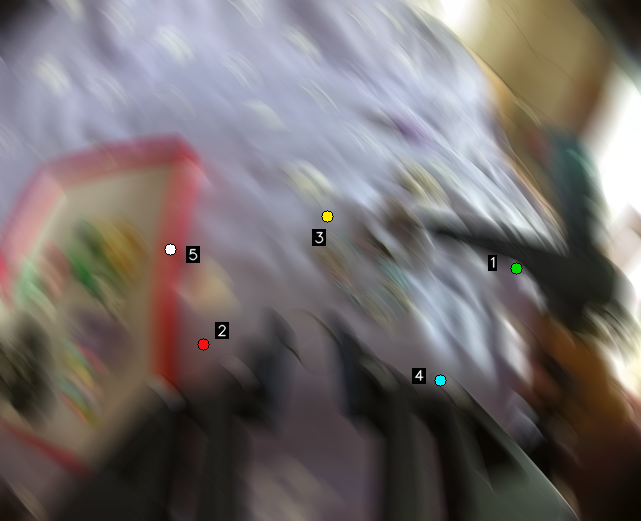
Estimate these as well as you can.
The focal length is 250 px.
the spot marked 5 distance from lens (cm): 15.4
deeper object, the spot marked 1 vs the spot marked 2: spot marked 1
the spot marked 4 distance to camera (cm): 14.1
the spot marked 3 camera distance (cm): 22.2
